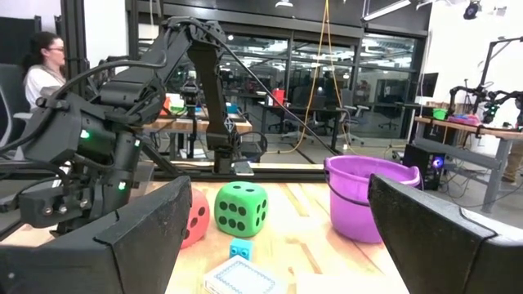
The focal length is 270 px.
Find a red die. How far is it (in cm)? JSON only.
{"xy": [198, 213], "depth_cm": 44.4}
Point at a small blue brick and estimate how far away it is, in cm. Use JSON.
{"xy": [240, 248], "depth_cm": 39.5}
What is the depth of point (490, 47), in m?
3.368
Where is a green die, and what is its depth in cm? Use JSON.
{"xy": [240, 203], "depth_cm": 46.2}
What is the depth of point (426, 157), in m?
2.968
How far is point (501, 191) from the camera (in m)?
2.805
